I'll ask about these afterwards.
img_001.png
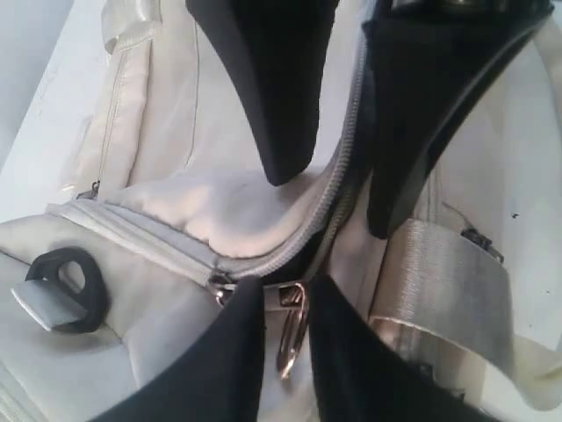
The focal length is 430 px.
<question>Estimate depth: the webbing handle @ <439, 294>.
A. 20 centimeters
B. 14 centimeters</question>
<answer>B</answer>
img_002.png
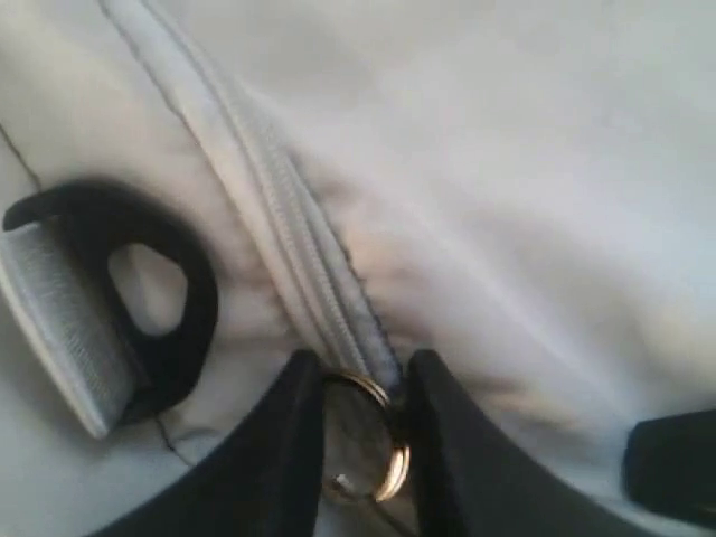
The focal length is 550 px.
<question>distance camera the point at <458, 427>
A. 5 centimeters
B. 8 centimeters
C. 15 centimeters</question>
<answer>B</answer>
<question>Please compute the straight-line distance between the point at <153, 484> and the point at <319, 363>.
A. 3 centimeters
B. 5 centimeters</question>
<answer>B</answer>
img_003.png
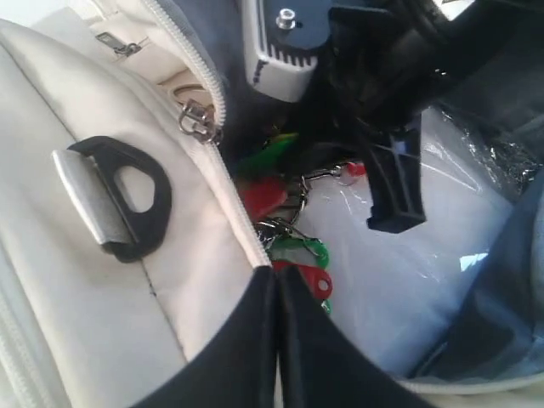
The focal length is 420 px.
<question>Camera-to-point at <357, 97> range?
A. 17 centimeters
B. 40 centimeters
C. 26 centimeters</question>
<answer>A</answer>
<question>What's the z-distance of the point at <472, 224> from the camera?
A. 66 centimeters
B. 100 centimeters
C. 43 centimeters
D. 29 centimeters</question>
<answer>D</answer>
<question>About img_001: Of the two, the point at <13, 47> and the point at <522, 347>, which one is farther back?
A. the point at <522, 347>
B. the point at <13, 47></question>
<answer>B</answer>
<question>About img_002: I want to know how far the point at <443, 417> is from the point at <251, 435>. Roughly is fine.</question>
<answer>3 centimeters</answer>
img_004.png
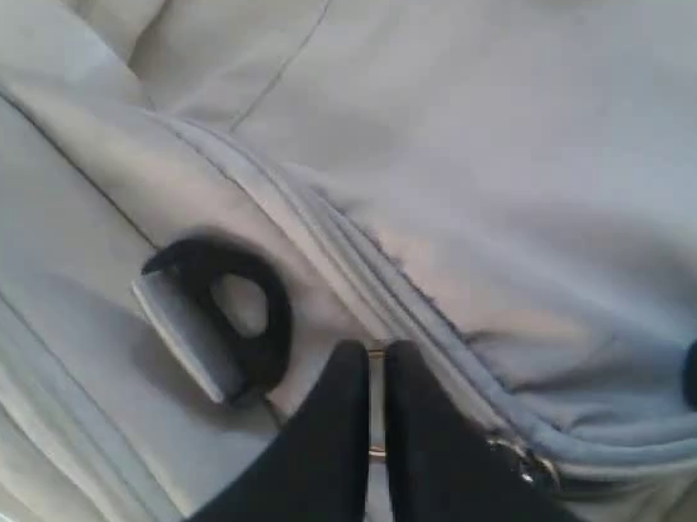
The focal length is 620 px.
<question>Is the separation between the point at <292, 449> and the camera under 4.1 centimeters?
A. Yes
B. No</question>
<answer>B</answer>
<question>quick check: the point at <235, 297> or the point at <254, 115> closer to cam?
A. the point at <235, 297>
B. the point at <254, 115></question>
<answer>A</answer>
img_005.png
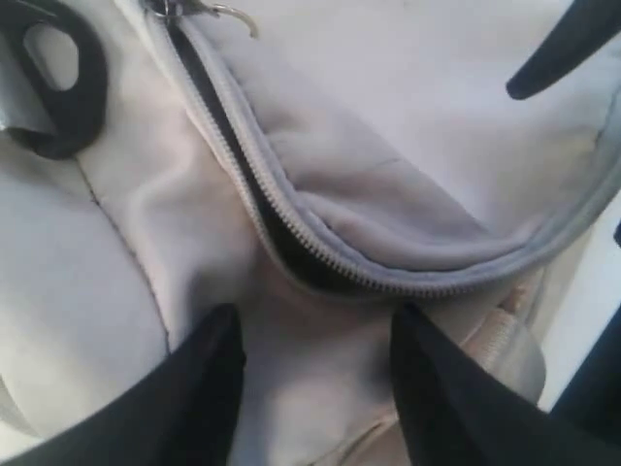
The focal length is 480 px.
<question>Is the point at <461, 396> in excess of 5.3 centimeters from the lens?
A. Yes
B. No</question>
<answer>A</answer>
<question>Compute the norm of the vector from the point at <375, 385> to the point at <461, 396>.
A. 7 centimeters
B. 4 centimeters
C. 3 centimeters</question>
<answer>B</answer>
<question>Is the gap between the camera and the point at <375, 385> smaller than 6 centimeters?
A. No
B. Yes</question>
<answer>A</answer>
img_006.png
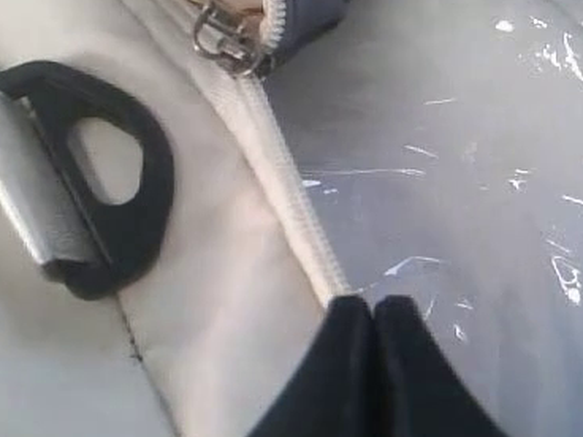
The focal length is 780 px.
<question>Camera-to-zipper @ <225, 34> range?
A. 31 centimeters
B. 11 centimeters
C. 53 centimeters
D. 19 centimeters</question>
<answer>D</answer>
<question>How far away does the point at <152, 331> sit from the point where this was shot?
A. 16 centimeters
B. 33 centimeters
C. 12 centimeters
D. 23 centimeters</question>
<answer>A</answer>
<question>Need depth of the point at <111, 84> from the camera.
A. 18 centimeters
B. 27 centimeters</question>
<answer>A</answer>
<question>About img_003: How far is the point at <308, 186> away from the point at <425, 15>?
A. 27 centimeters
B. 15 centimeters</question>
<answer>B</answer>
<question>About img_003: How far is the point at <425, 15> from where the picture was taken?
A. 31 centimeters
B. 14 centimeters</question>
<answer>B</answer>
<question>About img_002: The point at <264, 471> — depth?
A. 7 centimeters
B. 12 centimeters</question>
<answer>A</answer>
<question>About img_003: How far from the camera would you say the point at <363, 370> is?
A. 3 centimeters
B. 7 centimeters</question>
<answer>B</answer>
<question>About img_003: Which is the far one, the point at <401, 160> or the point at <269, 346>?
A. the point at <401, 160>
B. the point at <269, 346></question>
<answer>A</answer>
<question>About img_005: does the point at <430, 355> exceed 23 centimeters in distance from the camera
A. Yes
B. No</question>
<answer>B</answer>
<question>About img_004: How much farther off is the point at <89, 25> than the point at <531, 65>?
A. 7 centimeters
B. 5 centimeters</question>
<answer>B</answer>
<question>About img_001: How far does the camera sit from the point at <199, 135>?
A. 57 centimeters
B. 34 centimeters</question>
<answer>B</answer>
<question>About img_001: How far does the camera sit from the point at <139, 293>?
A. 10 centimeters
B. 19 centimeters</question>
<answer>B</answer>
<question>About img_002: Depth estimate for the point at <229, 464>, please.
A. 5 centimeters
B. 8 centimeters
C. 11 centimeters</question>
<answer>B</answer>
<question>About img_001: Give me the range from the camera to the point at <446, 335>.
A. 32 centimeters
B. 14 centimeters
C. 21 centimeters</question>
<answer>B</answer>
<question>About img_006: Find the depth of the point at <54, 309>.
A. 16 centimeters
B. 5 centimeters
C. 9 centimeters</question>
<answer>A</answer>
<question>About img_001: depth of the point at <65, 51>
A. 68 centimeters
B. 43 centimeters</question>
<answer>A</answer>
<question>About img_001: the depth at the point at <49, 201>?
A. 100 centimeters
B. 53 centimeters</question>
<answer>B</answer>
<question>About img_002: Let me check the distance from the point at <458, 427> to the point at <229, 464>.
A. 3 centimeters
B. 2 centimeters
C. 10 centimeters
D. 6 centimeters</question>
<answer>A</answer>
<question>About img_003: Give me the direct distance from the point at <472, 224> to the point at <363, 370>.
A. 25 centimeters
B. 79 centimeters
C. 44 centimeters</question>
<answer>A</answer>
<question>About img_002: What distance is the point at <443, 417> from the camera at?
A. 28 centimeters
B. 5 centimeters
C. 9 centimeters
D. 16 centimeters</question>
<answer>C</answer>
